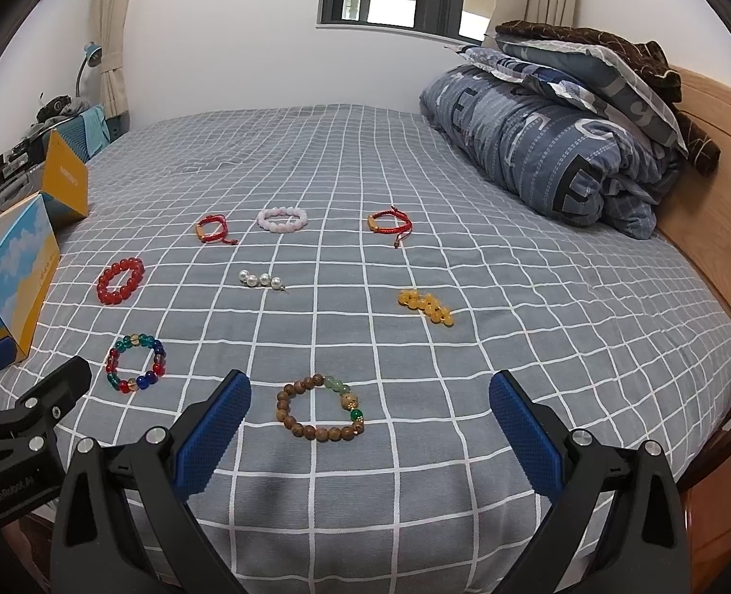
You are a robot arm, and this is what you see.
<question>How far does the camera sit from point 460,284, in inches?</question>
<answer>12.0 inches.</answer>
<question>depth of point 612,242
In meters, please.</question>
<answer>0.435 meters.</answer>
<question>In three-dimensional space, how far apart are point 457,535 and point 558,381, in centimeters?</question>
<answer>15.8 centimeters.</answer>
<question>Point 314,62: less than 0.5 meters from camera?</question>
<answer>No.</answer>
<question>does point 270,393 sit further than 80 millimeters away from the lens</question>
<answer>Yes.</answer>
